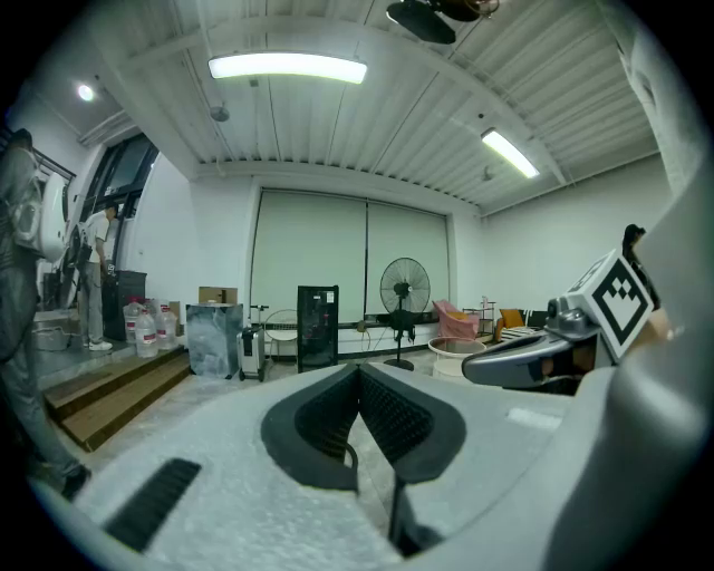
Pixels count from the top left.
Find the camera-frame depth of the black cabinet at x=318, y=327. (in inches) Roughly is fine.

61

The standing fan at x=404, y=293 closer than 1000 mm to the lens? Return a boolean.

false

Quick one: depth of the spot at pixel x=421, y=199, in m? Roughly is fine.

2.83

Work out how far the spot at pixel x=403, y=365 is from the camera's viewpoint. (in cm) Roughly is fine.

208

